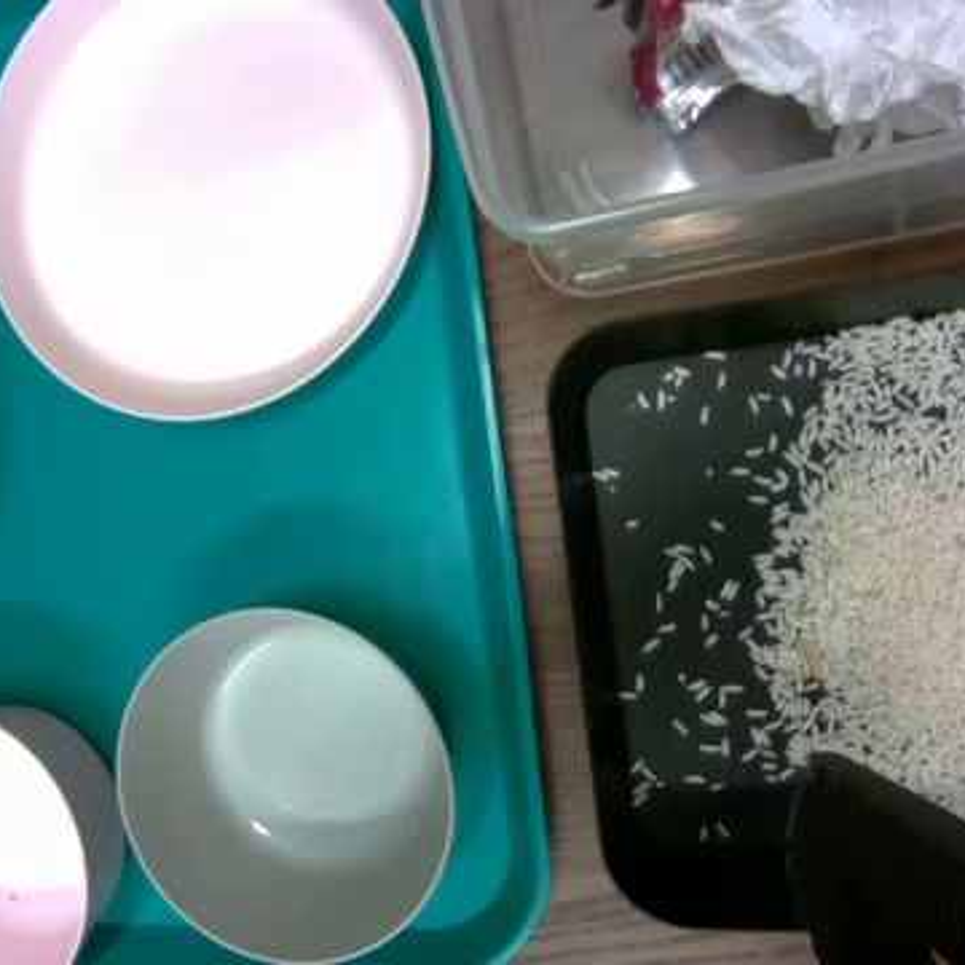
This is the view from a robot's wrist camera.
Check whether the black tray at 703,883 lies right of the TCP.

Yes.

The gripper should point straight at the white tissue wad. How far must it move in each in-plane direction in centimeters?

Right by 13.4 cm, up by 7.6 cm.

fingers to the teal tray at 113,524 how far
(in centimeters)

28.5 cm.

7.2 cm forward along the gripper axis — would that still leave it short of the white tissue wad?

Yes.

Work out whether, in its camera frame, the gripper shifts up or down to point straight at the black tray at 703,883.

Down.

